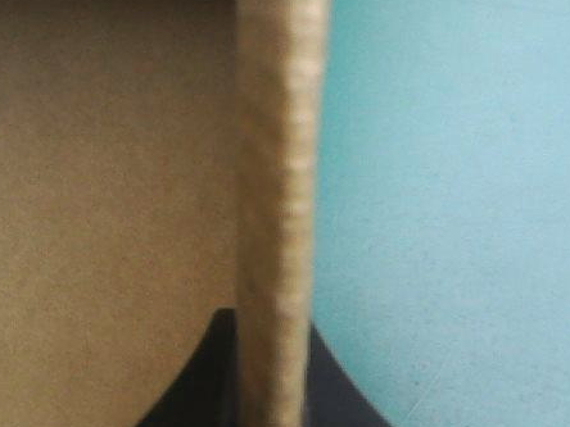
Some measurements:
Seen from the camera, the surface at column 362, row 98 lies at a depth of 43.0 cm.
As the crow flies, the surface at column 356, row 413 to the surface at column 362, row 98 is 36.3 cm.
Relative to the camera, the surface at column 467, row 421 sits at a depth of 34.2 cm.
